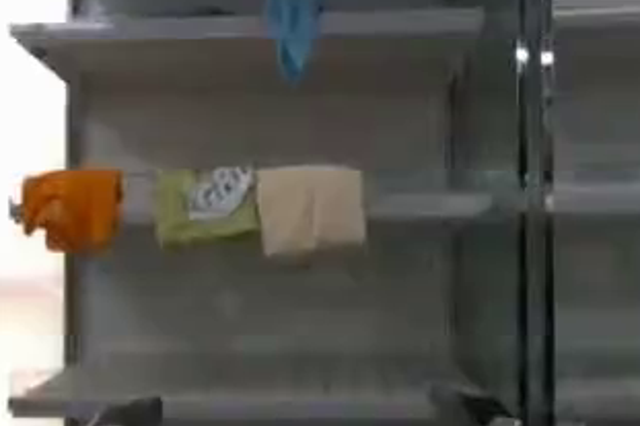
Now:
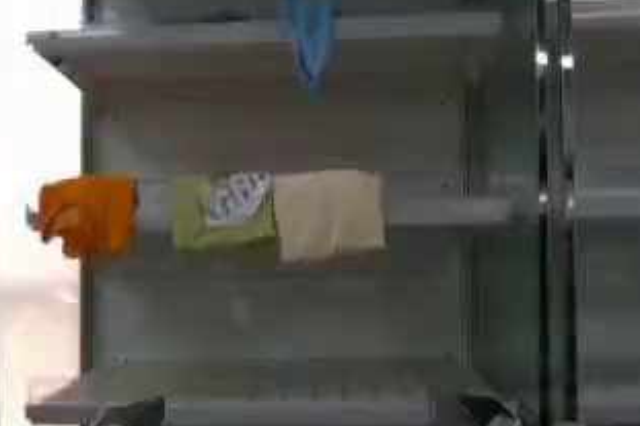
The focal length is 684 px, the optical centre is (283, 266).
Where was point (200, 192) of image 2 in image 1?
[183, 186]
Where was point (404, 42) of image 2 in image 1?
[387, 38]
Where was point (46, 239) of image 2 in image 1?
[29, 232]
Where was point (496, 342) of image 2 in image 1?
[478, 337]
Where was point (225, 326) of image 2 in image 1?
[209, 319]
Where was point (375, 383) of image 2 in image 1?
[358, 377]
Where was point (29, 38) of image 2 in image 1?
[14, 29]
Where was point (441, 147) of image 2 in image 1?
[425, 142]
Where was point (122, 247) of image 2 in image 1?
[105, 241]
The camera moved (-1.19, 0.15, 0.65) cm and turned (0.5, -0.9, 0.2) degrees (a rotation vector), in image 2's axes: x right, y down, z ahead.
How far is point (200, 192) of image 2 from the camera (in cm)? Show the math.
Same point in image 1: (183, 186)
Lens distortion: small
With the camera's turn undone = (183, 186) rotated by (-0.5, 0.9, -0.2) degrees = (194, 193)
Shift in x = 194 - 200 = -6 px, too small to triangulate
Depth ≈ 125.4 cm
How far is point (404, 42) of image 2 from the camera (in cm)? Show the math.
Same point in image 1: (387, 38)
Lens distortion: small
With the camera's turn undone = (387, 38) rotated by (-0.5, 0.9, -0.2) degrees = (397, 44)
Shift in x = 397 - 404 = -7 px, too small to triangulate
Depth ≈ 127.0 cm
